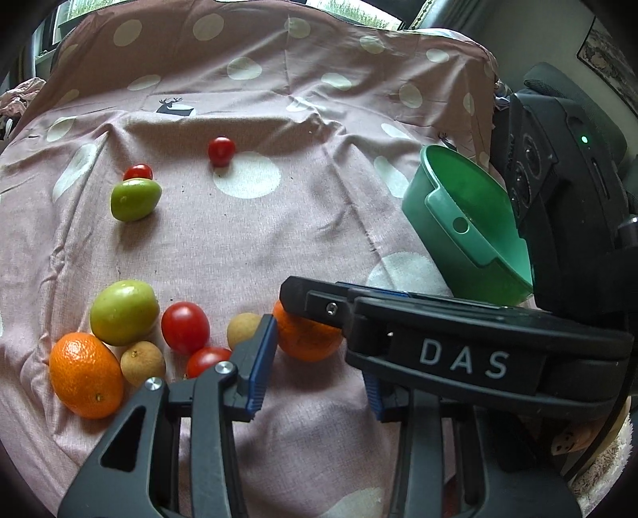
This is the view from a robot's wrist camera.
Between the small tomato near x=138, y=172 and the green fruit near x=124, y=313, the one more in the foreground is the green fruit.
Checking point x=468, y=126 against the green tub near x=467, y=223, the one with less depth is the green tub near x=467, y=223.
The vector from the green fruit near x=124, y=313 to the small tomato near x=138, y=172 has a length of 0.126 metres.
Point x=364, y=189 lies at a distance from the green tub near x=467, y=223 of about 0.106 metres.
